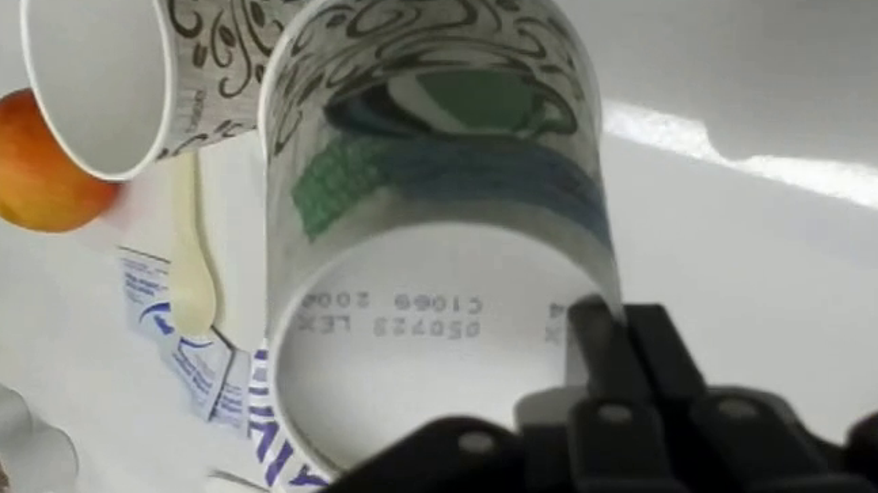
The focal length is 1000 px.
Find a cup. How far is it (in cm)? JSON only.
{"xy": [440, 235], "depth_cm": 16.1}
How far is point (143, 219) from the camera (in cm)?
54.8
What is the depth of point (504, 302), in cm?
16.7
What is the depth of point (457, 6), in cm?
20.3
